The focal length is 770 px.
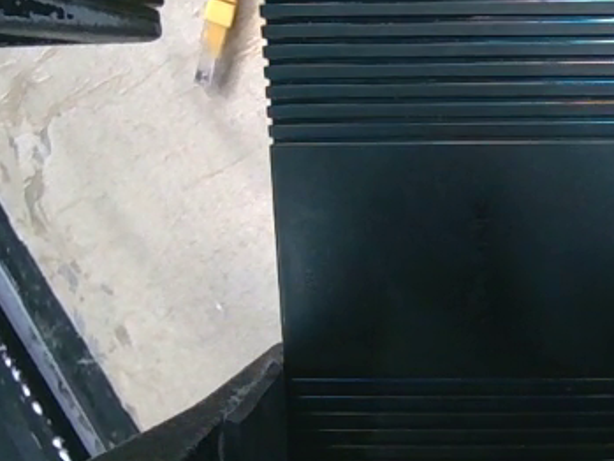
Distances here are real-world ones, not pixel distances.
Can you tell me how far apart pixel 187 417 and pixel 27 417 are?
0.243m

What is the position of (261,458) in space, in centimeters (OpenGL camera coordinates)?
(-0.7, -3.7, -12.7)

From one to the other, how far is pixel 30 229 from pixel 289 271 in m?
0.243

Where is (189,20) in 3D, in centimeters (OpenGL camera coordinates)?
(-4.0, 7.6, -30.0)

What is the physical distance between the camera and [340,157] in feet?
0.406

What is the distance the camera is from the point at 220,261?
0.956ft

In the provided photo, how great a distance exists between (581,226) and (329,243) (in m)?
0.041

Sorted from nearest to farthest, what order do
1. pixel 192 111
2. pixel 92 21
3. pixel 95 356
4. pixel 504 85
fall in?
pixel 504 85
pixel 92 21
pixel 192 111
pixel 95 356

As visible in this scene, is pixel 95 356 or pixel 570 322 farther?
pixel 95 356

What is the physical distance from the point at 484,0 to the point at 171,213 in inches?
8.14

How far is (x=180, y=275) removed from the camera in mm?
302

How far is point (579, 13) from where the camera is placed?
4.37 inches

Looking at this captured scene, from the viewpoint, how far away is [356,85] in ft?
0.398

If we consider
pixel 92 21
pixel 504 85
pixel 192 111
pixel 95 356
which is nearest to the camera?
pixel 504 85

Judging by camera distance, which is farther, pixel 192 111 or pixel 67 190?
pixel 67 190

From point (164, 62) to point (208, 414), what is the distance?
20.5cm

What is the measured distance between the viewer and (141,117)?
313 millimetres

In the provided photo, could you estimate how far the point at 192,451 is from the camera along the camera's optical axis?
0.110 metres

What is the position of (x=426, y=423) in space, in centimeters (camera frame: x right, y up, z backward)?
(2.0, -3.3, -12.8)

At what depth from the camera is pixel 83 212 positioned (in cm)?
33.1

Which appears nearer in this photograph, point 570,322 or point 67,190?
point 570,322

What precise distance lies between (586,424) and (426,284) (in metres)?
0.037

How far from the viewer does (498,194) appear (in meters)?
0.119
